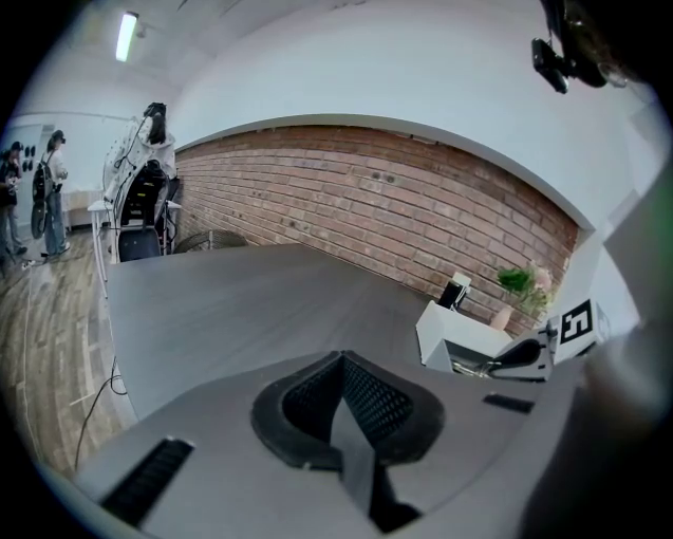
more remote of the point at (x=442, y=347) and the point at (x=299, y=198):
The point at (x=299, y=198).
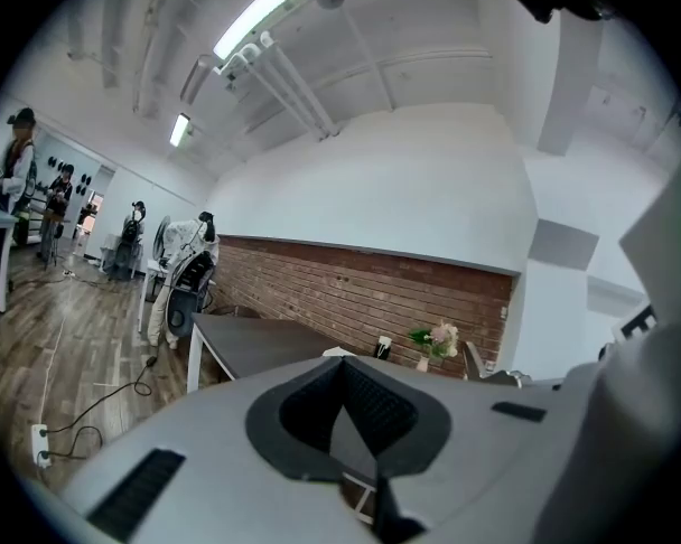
more remote of the point at (x=207, y=272) and the point at (x=430, y=143):
The point at (x=207, y=272).
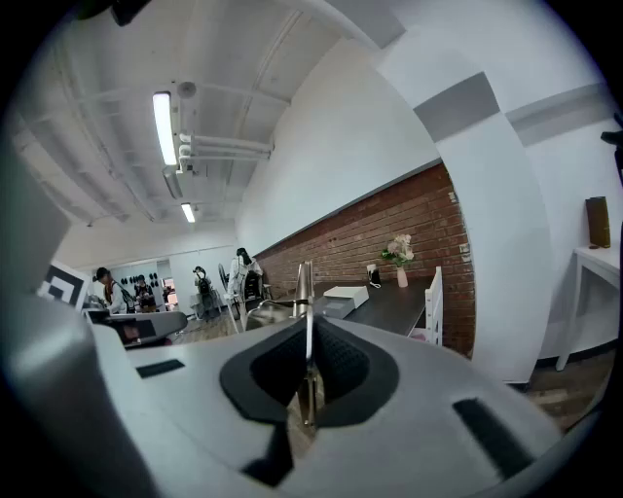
more remote of the point at (x=199, y=251) and the point at (x=282, y=121):
The point at (x=199, y=251).
